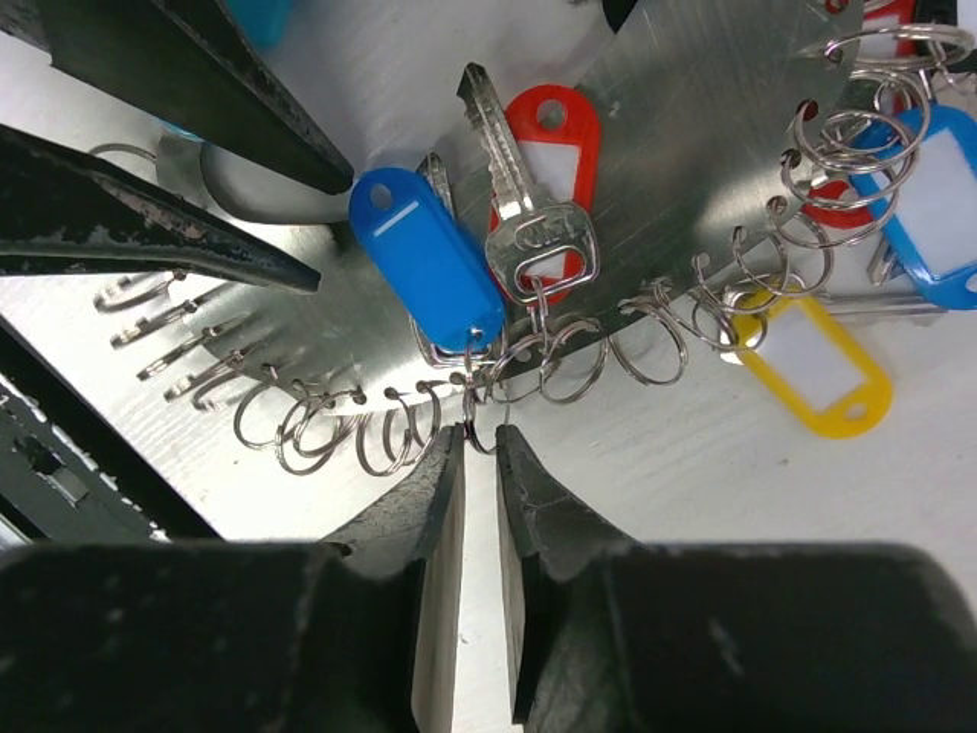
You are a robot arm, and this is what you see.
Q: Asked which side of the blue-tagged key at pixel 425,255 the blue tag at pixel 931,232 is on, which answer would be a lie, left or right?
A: Left.
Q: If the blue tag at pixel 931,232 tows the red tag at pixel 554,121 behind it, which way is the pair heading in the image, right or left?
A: Right.
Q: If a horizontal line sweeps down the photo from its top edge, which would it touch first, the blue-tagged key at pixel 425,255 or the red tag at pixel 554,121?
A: The red tag.
